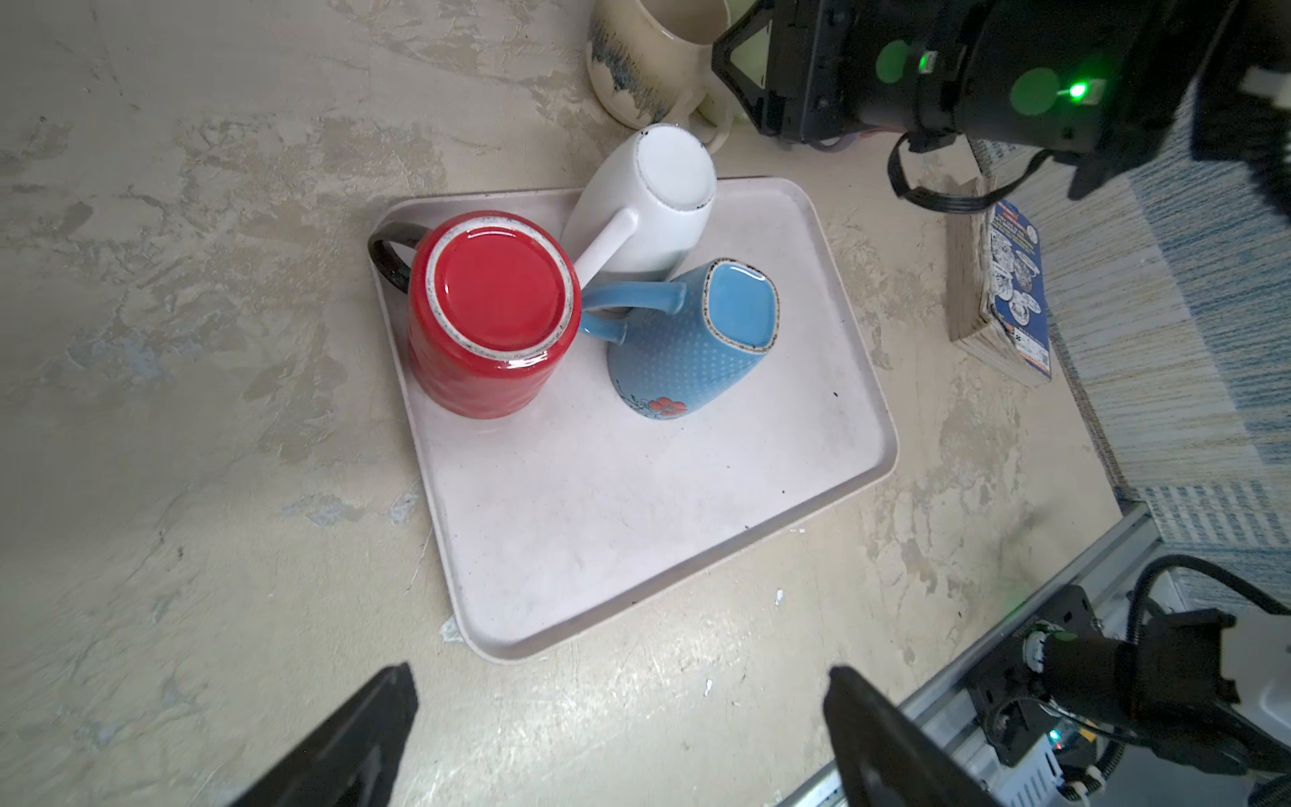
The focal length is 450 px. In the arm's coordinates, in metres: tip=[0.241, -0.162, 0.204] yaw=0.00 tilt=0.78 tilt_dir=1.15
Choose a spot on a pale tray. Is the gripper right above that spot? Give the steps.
Pale tray: pixel (629, 517)
Where the gripper would land: (506, 555)
Offset right in the picture ≈ 0.077 m
Offset up in the picture ≈ 0.019 m
Picture right, in the arm's axes = (cos(yaw), sin(yaw)) = (cos(0.00), sin(0.00)) = (1.000, 0.000)
Picture up, in the arm's axes = (-sin(yaw), cos(yaw)) = (0.000, 1.000)
Move = offset right × picture right + offset up × picture up = 0.077 × (1.000, 0.000) + 0.019 × (0.000, 1.000) = (0.077, 0.019) m
Goal = tip + move = (0.241, -0.162) + (0.077, 0.019) = (0.318, -0.143) m
Distance to move = √(0.077² + 0.019²) = 0.079 m
Lined up (within 0.02 m)? 0.079 ≥ 0.02, so no
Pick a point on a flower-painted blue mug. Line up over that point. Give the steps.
Flower-painted blue mug: pixel (698, 341)
Where the gripper would land: (506, 555)
Offset right in the picture ≈ 0.084 m
Offset up in the picture ≈ 0.107 m
Picture right, in the arm's axes = (cos(yaw), sin(yaw)) = (cos(0.00), sin(0.00)) = (1.000, 0.000)
Picture up, in the arm's axes = (-sin(yaw), cos(yaw)) = (0.000, 1.000)
Move = offset right × picture right + offset up × picture up = 0.084 × (1.000, 0.000) + 0.107 × (0.000, 1.000) = (0.084, 0.107) m
Goal = tip + move = (0.241, -0.162) + (0.084, 0.107) = (0.325, -0.055) m
Distance to move = √(0.084² + 0.107²) = 0.136 m
Lined up to begin with (within 0.02 m)? 0.136 ≥ 0.02, so no
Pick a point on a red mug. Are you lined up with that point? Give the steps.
Red mug: pixel (495, 306)
Where the gripper would land: (506, 555)
Offset right in the picture ≈ -0.022 m
Offset up in the picture ≈ 0.108 m
Picture right, in the arm's axes = (cos(yaw), sin(yaw)) = (cos(0.00), sin(0.00)) = (1.000, 0.000)
Picture up, in the arm's axes = (-sin(yaw), cos(yaw)) = (0.000, 1.000)
Move = offset right × picture right + offset up × picture up = -0.022 × (1.000, 0.000) + 0.108 × (0.000, 1.000) = (-0.022, 0.108) m
Goal = tip + move = (0.241, -0.162) + (-0.022, 0.108) = (0.219, -0.054) m
Distance to move = √((-0.022)² + 0.108²) = 0.110 m
Lined up (within 0.02 m)? 0.110 ≥ 0.02, so no
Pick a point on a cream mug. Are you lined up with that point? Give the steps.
Cream mug: pixel (642, 62)
Where the gripper would land: (506, 555)
Offset right in the picture ≈ 0.077 m
Offset up in the picture ≈ 0.325 m
Picture right, in the arm's axes = (cos(yaw), sin(yaw)) = (cos(0.00), sin(0.00)) = (1.000, 0.000)
Picture up, in the arm's axes = (-sin(yaw), cos(yaw)) = (0.000, 1.000)
Move = offset right × picture right + offset up × picture up = 0.077 × (1.000, 0.000) + 0.325 × (0.000, 1.000) = (0.077, 0.325) m
Goal = tip + move = (0.241, -0.162) + (0.077, 0.325) = (0.318, 0.163) m
Distance to move = √(0.077² + 0.325²) = 0.334 m
Lined up (within 0.02 m)? 0.334 ≥ 0.02, so no
